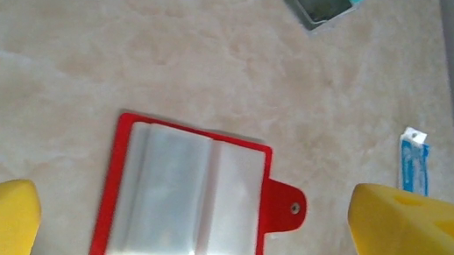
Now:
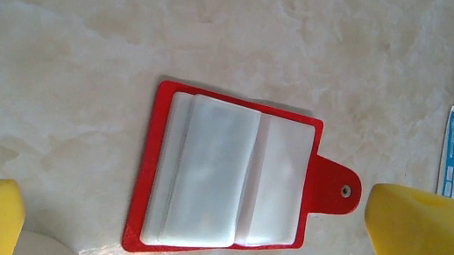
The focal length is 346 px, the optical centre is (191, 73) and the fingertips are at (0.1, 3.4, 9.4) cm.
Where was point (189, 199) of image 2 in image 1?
[149, 216]
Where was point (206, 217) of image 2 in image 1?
[166, 234]
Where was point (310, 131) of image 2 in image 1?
[261, 157]
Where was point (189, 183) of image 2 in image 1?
[148, 202]
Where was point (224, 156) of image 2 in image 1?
[180, 178]
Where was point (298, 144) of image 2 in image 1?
[250, 168]
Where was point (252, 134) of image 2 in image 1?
[205, 159]
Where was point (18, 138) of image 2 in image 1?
out of view
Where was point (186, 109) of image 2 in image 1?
[143, 137]
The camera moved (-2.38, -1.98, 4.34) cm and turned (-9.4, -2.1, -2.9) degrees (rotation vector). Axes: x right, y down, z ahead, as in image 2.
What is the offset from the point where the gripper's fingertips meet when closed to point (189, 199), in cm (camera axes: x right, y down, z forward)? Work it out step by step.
In image 1: (149, 216)
Lens distortion: small
Corrected for the turn = (149, 216) rotated by (9.4, 2.1, 2.9) degrees = (158, 151)
Parallax in y = 151 - 199 = -48 px
Pixels from centre = 151 - 73 = 78 px
Depth = (focal length · move down - pixels from centre · move ahead) / parallax = (346 · (-1.98) - 78 · 4.34) / (-48) = (-685.08 - 338.52) / (-48) = -1023.6 / (-48) = 21.3 cm
Right of the camera = (x - centre x) · depth / focal length = (189 - 191) · 21.3 / 346 = -0.1 cm
Down from the camera = (y - centre y) · depth / focal length = (199 - 73) · 21.3 / 346 = 7.8 cm
Offset = (right, down, depth) - fingertips = (-0.1, 7.8, 21.3) - (0.1, 3.4, 9.4) = (-0.2, 4.4, 11.9) cm
Would the fingertips close on that exact spot? no
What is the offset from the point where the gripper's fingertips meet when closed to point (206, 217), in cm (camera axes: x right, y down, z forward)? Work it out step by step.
In image 1: (166, 234)
Lens distortion: small
Corrected for the turn = (166, 234) rotated by (9.4, 2.1, 2.9) degrees = (174, 168)
Parallax in y = 168 - 217 = -49 px
Pixels from centre = 168 - 73 = 95 px
Depth = (focal length · move down - pixels from centre · move ahead) / parallax = (346 · (-1.98) - 95 · 4.34) / (-49) = (-685.08 - 412.3) / (-49) = -1097.38 / (-49) = 22.4 cm
Right of the camera = (x - centre x) · depth / focal length = (206 - 191) · 22.4 / 346 = 1.0 cm
Down from the camera = (y - centre y) · depth / focal length = (217 - 73) · 22.4 / 346 = 9.3 cm
Offset = (right, down, depth) - fingertips = (1.0, 9.3, 22.4) - (0.1, 3.4, 9.4) = (0.9, 5.9, 13.0) cm
Would the fingertips close on that exact spot? no
